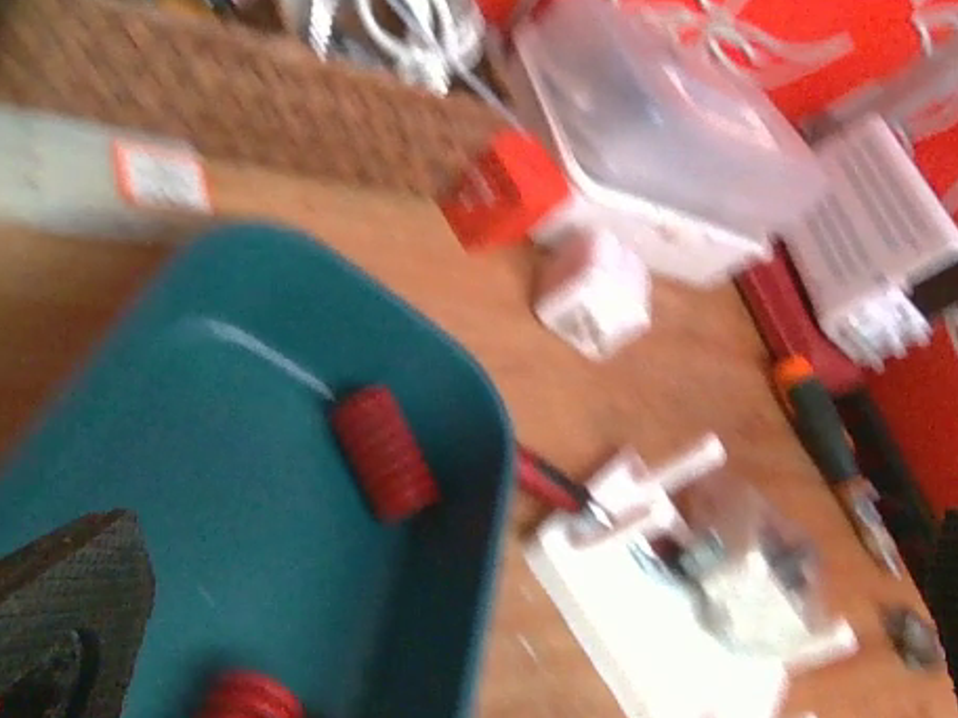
> How wide is the large red spring near (383, 454), so I know how far to open the claw? Roughly is fine. Reply in plain English.
29 millimeters wide.
> Give me the longest visible dimension of the large red spring near (383, 454). Roughly is fine. Reply in plain English.
Somewhere around 59 millimeters.
> Measure the teal tray near (192, 427) to the large red spring near (383, 454), straight line. Roughly is fine. Reply in plain English.
They're about 80 millimeters apart.
> So how far away from us is the large red spring near (383, 454) in this picture? Roughly is fine. Reply in plain English.
358 millimeters from the camera.
